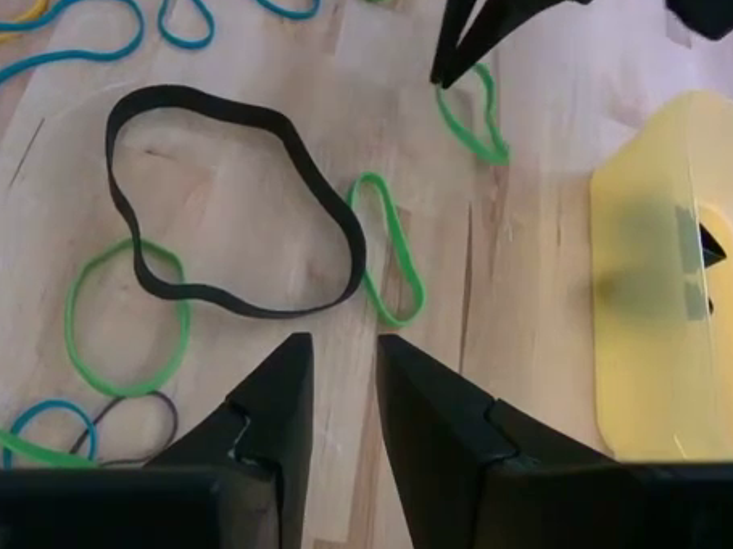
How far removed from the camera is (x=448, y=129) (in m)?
0.298

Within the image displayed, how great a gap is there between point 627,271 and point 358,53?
181 mm

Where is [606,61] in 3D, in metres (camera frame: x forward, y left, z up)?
(0.371, -0.161, 0.143)

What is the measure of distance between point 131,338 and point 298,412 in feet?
0.503

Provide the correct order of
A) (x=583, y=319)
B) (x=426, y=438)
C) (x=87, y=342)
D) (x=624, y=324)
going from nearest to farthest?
(x=426, y=438) < (x=87, y=342) < (x=624, y=324) < (x=583, y=319)

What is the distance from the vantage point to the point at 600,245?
0.991ft

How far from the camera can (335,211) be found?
251 millimetres

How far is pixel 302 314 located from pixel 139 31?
160 millimetres

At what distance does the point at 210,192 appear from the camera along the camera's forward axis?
0.761ft

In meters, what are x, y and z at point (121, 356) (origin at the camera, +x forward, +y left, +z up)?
(0.196, 0.095, -0.032)

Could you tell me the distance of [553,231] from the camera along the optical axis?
0.992 ft

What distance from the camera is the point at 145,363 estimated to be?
0.651 feet

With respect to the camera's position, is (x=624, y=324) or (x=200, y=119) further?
(x=624, y=324)

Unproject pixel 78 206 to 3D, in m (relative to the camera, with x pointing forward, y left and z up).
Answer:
(0.207, 0.120, 0.028)

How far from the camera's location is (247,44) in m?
0.266

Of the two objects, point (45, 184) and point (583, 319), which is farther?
point (583, 319)

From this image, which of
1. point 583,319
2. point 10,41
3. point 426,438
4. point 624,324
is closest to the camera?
point 426,438

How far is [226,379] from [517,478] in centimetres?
16.8

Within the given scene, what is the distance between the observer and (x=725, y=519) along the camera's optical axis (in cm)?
3.9

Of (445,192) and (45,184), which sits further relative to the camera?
(445,192)

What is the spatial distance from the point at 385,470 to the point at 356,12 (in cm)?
24.7

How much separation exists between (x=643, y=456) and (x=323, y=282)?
0.163 m

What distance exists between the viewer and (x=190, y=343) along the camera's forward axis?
0.680 feet
